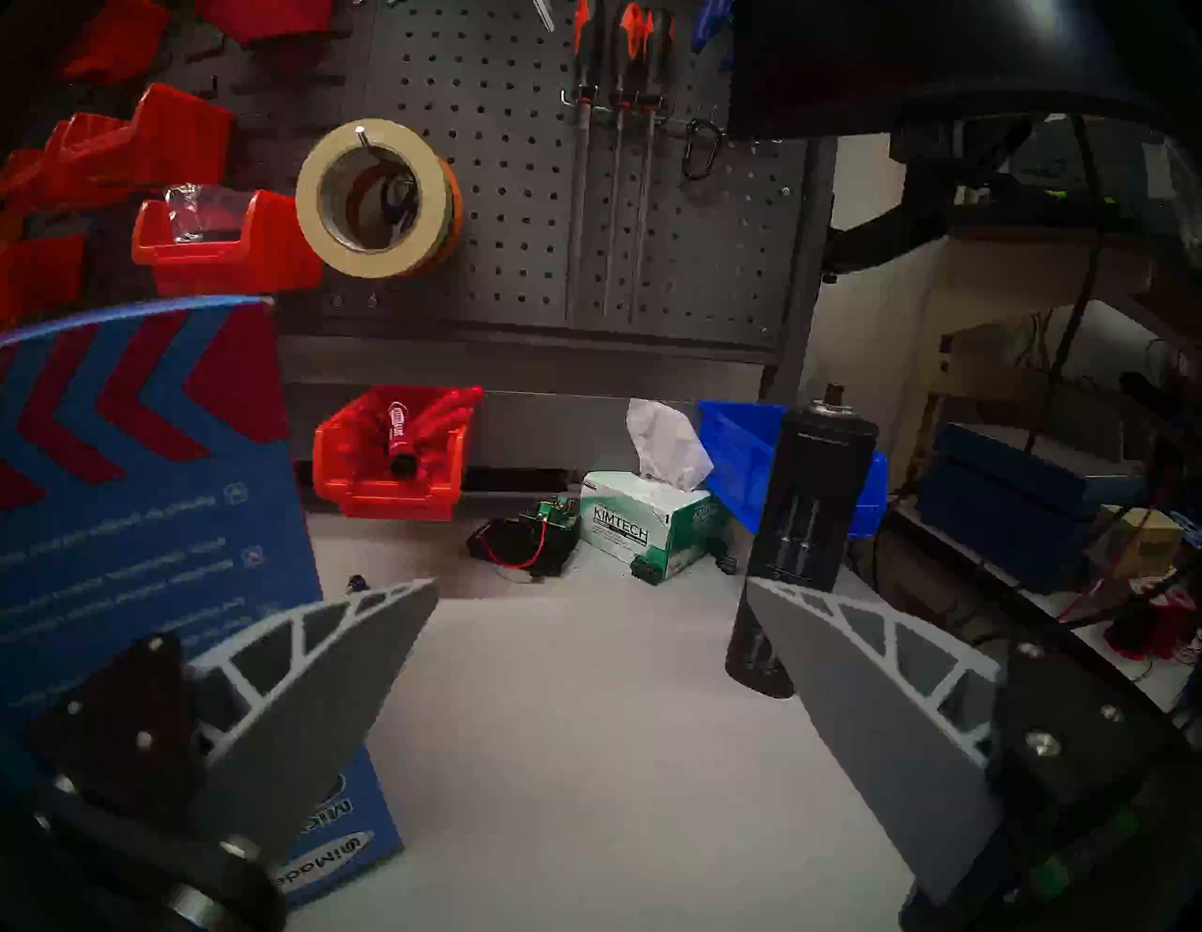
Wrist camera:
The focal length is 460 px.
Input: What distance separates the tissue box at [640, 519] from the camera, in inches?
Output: The camera is 17.5 inches from the tissue box at [640, 519].
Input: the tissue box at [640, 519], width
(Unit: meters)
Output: Approximately 0.136 meters.
